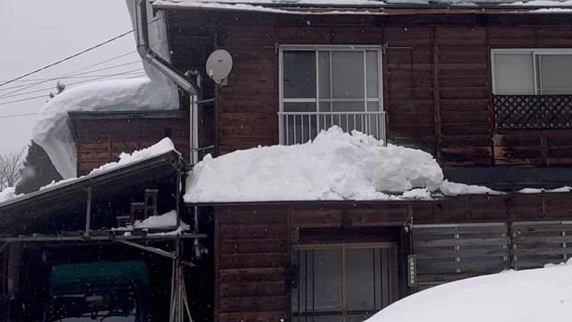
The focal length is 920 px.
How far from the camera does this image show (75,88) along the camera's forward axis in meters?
20.5

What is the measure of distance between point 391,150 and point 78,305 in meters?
5.08

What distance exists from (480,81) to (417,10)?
64.5 inches

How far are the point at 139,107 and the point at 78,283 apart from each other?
19.1ft

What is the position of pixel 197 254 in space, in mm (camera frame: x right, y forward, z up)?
(-1333, 14718, -1413)

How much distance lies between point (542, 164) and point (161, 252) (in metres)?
6.22

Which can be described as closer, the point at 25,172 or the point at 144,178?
the point at 144,178

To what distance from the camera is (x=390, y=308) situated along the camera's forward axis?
8.26 meters

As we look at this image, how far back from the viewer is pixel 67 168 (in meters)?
21.6

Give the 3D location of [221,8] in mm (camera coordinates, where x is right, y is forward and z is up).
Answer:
(-999, 14449, 2369)

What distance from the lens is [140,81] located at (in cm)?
2020

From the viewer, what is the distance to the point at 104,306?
1417cm

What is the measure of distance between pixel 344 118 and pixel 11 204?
5.13 metres

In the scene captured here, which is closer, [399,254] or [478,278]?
[478,278]

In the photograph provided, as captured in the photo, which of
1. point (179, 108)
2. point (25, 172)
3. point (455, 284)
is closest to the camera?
point (455, 284)

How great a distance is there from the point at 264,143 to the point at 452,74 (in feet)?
10.8

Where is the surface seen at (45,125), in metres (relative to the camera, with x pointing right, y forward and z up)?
(-4.96, 20.21, 0.78)

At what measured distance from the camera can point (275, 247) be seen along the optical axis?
1398 cm

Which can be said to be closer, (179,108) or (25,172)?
(179,108)

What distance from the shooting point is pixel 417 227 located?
14.2 metres

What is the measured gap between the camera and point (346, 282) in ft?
49.0

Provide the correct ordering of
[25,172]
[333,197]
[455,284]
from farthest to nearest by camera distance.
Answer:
[25,172] > [333,197] > [455,284]

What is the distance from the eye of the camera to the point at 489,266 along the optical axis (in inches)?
557
